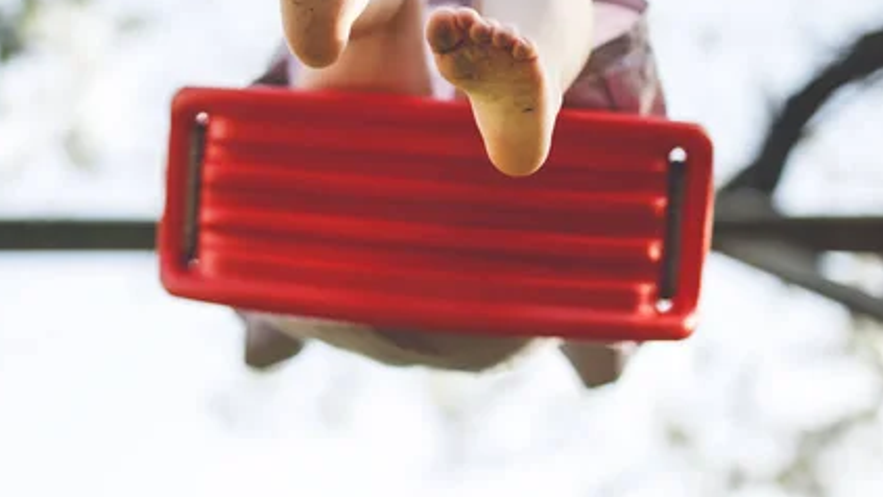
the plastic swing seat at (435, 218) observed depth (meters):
1.54
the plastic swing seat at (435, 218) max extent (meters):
0.41
